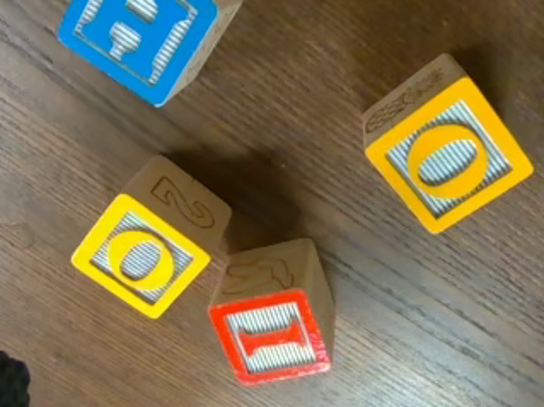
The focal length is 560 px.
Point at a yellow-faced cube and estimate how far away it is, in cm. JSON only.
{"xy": [444, 152], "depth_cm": 13.2}
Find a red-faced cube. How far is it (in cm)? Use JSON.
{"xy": [273, 309], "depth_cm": 15.6}
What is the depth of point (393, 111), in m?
0.14
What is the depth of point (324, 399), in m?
0.21
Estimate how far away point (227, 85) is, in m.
0.16
